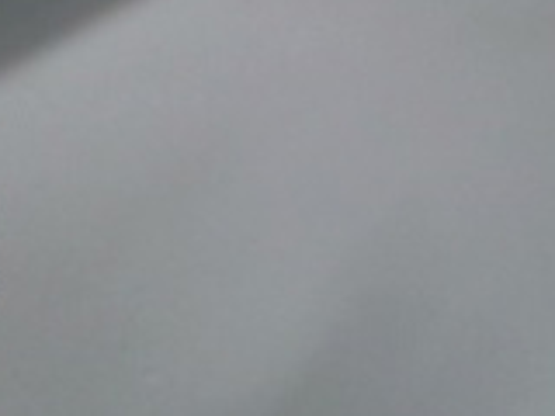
> Check if the point at column 84, row 32 is closer to camera than the point at column 404, row 206.
no
> Give me the direct distance from the point at column 303, row 386 to the point at column 456, row 178. In meters, please.
0.077 m
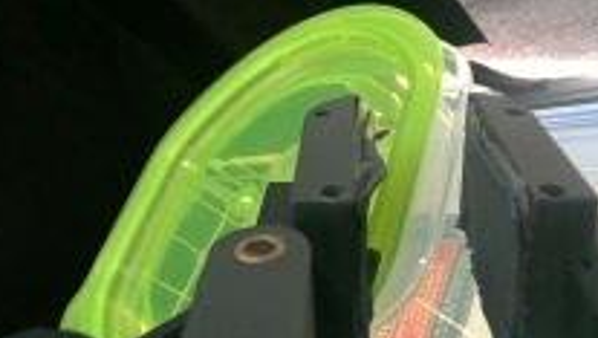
> Give me the direct distance from the point at column 128, row 76 to the point at column 197, row 27. In meters, please.
0.204 m
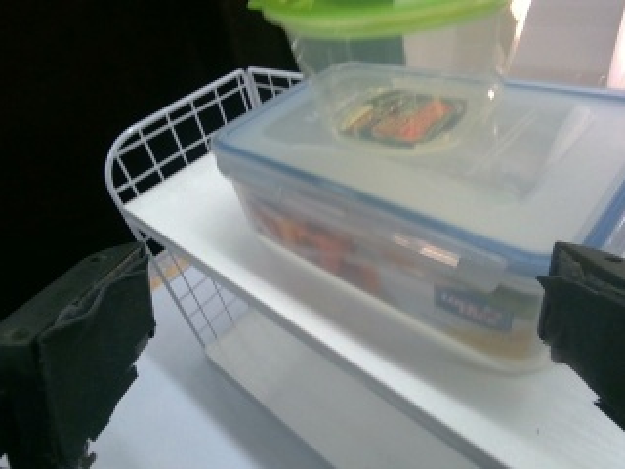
> Give me the direct distance from the point at column 276, row 380 to the blue label seen at column 477, row 311. In meters, please.
0.284 m
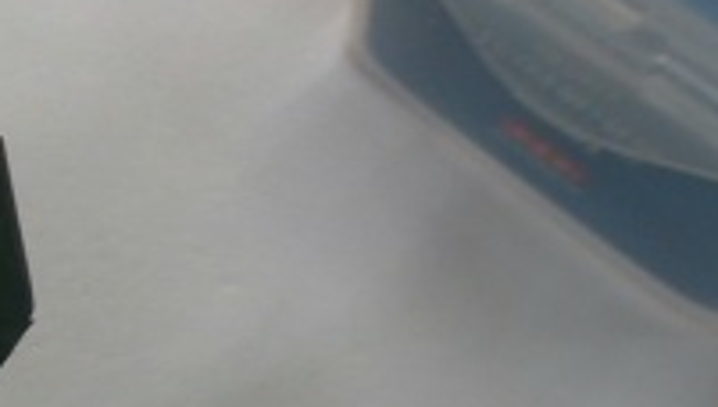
> Give me the direct distance from the point at column 273, row 101 to the point at column 459, row 94. In meters, please.
0.043 m
